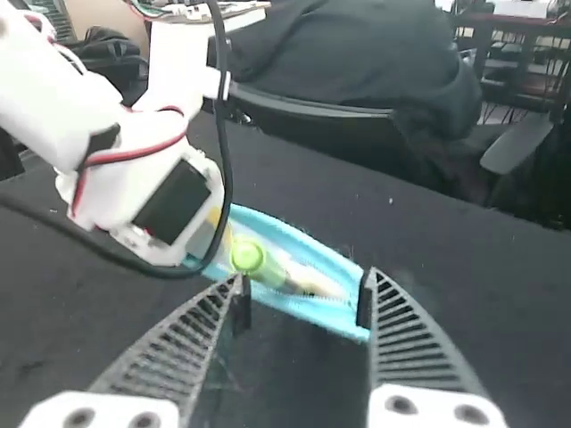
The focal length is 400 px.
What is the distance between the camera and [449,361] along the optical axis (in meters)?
0.088

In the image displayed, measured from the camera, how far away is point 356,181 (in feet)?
1.598

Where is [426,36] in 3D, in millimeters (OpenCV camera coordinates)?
(206, -247, 573)

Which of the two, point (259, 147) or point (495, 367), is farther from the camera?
point (259, 147)

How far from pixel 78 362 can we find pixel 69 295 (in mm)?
81

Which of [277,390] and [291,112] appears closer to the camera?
[277,390]

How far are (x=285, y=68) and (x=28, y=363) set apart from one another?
0.519m

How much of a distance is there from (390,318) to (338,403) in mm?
210

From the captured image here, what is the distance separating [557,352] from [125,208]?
0.317 m

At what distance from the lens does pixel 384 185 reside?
0.477m

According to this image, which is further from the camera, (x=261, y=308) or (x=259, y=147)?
(x=259, y=147)

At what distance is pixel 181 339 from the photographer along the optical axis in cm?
9.7

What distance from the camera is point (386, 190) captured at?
18.40 inches

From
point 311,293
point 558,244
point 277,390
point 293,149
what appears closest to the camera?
point 311,293

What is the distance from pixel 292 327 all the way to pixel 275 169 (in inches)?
9.51

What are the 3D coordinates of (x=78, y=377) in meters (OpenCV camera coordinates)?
(-0.159, 0.131, 0.318)

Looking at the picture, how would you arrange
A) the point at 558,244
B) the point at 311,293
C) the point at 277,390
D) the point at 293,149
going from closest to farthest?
the point at 311,293
the point at 277,390
the point at 558,244
the point at 293,149

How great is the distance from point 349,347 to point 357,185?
0.217 metres

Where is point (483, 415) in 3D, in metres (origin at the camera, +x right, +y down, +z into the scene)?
(0.037, 0.038, 0.074)

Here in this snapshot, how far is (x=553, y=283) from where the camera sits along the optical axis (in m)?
0.346

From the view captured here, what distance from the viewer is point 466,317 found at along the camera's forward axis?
328mm

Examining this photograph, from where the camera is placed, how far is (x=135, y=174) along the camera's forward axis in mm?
169

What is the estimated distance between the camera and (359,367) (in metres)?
0.303
